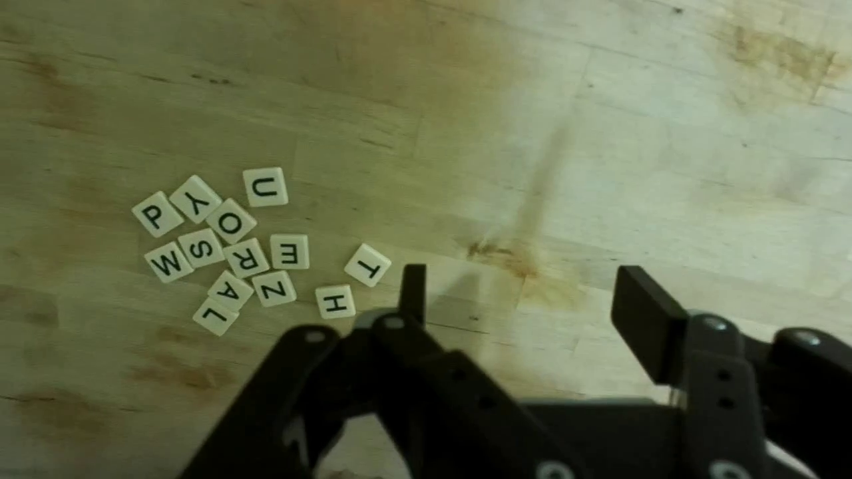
Estimate how far from the lens the table at 600,199 is. No need to be exact. Reply in plain English.
Close to 25cm.
Not the length, the width: how wide is the letter tile at 246,257? No need to be exact. Reply in plain English.
About 2cm across.
Estimate how far the table at 600,199 lies from the letter tile at 246,257 in the physical scene. No need to be exact. Reply in plain English.
Somewhere around 18cm.
